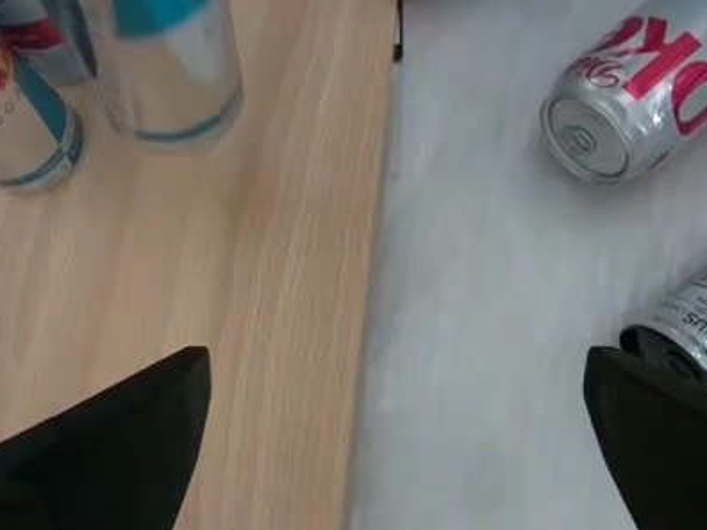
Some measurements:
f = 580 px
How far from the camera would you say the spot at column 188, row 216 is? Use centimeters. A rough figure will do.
Depth: 26 cm.
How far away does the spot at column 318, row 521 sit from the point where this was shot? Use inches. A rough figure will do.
Around 9 in.
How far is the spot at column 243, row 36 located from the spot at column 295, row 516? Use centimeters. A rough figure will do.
About 23 cm, straight-line.
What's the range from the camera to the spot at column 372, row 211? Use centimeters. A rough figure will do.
I'd say 26 cm.
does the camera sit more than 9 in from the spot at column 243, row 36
yes
